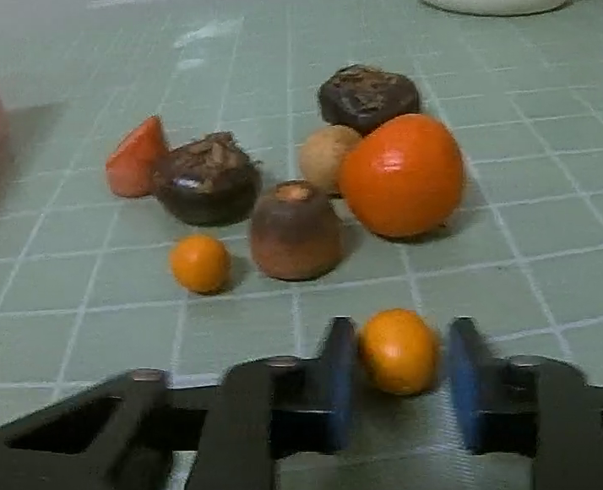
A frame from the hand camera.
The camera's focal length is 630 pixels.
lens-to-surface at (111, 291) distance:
0.218 m
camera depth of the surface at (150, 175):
0.264 m
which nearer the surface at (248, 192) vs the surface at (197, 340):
the surface at (197, 340)
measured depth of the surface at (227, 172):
0.235 m
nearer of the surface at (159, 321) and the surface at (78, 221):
the surface at (159, 321)
